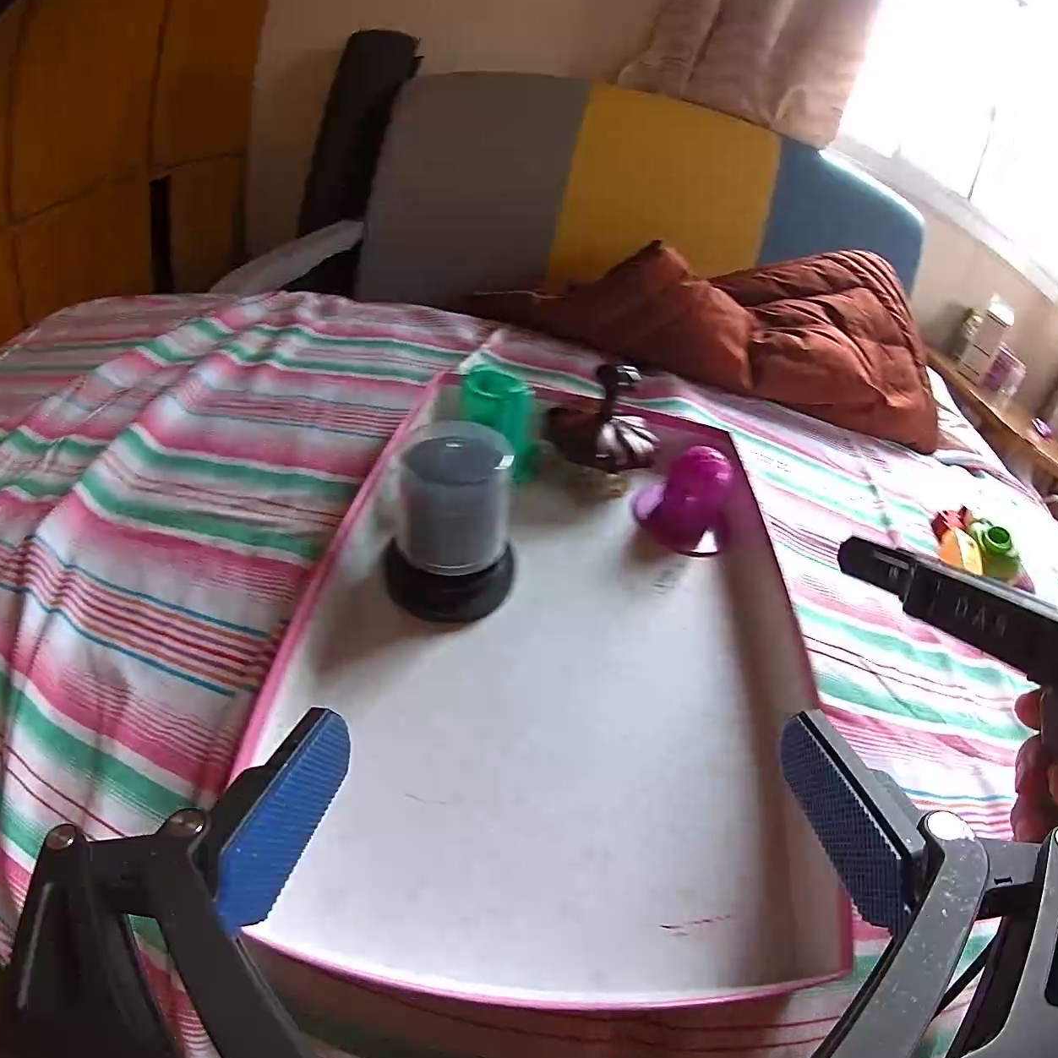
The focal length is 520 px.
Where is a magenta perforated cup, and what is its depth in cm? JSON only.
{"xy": [691, 498], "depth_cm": 25.9}
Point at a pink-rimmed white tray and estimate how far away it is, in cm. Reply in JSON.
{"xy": [771, 578], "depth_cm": 22.9}
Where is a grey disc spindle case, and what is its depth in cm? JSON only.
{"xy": [450, 519], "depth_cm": 18.2}
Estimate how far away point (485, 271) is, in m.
0.864
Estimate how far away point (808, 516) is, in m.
0.330
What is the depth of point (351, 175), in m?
0.783
